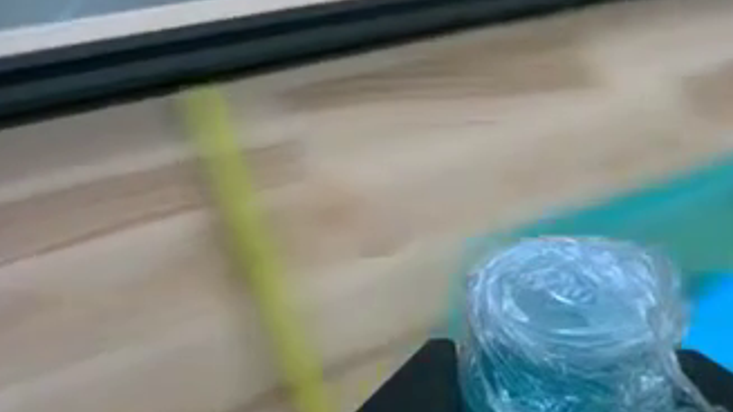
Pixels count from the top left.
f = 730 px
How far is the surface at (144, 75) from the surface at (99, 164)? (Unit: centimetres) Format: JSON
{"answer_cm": 4}
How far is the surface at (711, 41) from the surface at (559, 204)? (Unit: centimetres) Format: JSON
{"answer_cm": 18}
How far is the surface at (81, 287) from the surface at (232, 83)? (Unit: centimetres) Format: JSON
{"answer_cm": 11}
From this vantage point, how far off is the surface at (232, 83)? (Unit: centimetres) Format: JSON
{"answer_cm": 35}
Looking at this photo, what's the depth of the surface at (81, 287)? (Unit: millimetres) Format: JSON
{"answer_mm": 303}
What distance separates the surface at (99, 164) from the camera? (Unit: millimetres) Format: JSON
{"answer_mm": 322}
